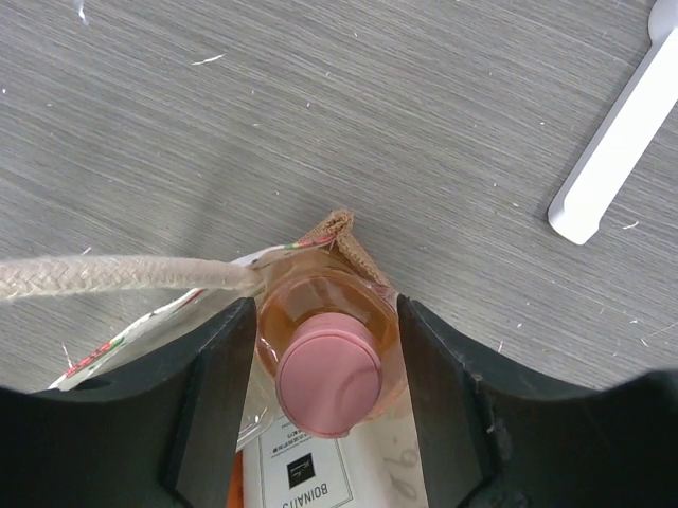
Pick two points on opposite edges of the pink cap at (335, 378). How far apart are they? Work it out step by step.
True span ~ 2.9 cm
Edges: (285, 353), (376, 398)
Span in the image = sqrt((376 - 285)**2 + (398 - 353)**2) = 102 px
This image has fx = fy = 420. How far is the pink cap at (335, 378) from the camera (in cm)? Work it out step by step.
Distance = focal length * true span / span in the image = 420 * 2.9 / 102 = 11.9 cm
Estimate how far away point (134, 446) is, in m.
0.06
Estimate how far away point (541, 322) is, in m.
0.31
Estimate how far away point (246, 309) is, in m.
0.14
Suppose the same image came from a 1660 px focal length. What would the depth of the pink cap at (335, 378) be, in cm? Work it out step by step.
Distance = focal length * true span / span in the image = 1660 * 2.9 / 102 = 47.2 cm
